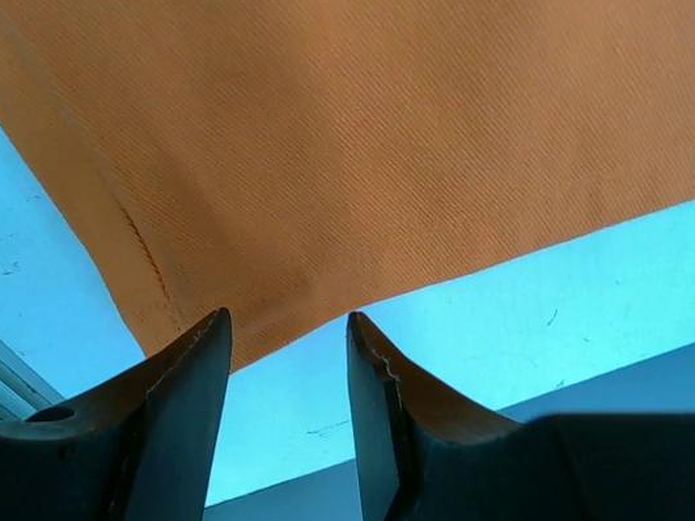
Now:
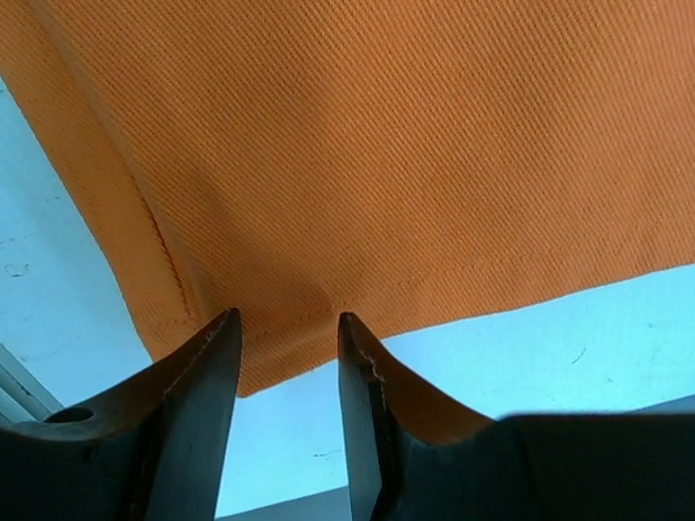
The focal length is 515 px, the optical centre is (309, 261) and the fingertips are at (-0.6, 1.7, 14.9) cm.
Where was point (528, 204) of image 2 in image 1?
[471, 169]
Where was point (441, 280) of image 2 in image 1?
[400, 249]
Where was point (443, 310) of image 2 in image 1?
[406, 278]
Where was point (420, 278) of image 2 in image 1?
[380, 248]
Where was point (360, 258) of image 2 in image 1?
[321, 233]
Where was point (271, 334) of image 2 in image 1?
[246, 309]
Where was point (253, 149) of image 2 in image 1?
[210, 137]
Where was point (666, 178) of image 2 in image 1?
[600, 134]
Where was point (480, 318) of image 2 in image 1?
[445, 284]
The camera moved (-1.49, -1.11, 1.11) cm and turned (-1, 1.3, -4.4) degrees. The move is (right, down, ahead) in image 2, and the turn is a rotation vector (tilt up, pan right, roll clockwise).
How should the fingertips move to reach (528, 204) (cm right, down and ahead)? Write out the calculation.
Match in image 1: (471, 169)
Lens distortion: small
Without the rotation = (471, 169) rotated by (1, -1.3, 4.4) degrees = (466, 173)
Shift in x = 466 − 528 = -62 px
Pixels from centre = 466 − 309 = 157 px
Depth = (focal length × move right − pixels from centre × move ahead) / shift = (515 × (-1.49) − 157 × 1.11) / (-62) = (-767.35 − 174.27) / (-62) = -941.62 / (-62) = 15.2 cm
Right of the camera = (x − centre x) × depth / focal length = (528 − 309) × 15.2 / 515 = 6.5 cm
Down from the camera = (y − centre y) × depth / focal length = (204 − 261) × 15.2 / 515 = -1.7 cm
From the fingertips = (right, down, depth) − fingertips = (6.5, -1.7, 15.2) − (-0.6, 1.7, 14.9) = (7.1, -3.4, 0.3) cm
Would closing now pinch that exact spot? no
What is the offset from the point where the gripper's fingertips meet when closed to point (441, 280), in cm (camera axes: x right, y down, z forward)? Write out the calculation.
Match in image 1: (400, 249)
Lens distortion: small
Without the rotation = (400, 249) rotated by (1, -1.3, 4.4) degrees = (389, 247)
Shift in x = 389 − 441 = -52 px
Pixels from centre = 389 − 309 = 80 px
Depth = (focal length × move right − pixels from centre × move ahead) / shift = (515 × (-1.49) − 80 × 1.11) / (-52) = (-767.35 − 88.8) / (-52) = -856.15 / (-52) = 16.5 cm
Right of the camera = (x − centre x) × depth / focal length = (441 − 309) × 16.5 / 515 = 4.2 cm
Down from the camera = (y − centre y) × depth / focal length = (280 − 261) × 16.5 / 515 = 0.6 cm
From the fingertips = (right, down, depth) − fingertips = (4.2, 0.6, 16.5) − (-0.6, 1.7, 14.9) = (4.8, -1.1, 1.6) cm
Would closing now pinch that exact spot? no
